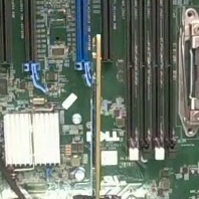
Seen from the camera, the low heatsink at pixel 31,138 lies at a depth of 32 cm.
The straight-line distance between point 28,48 and the low heatsink at pixel 31,138 is 7 cm.
Point 41,78 lies at roughly 32 cm from the camera.
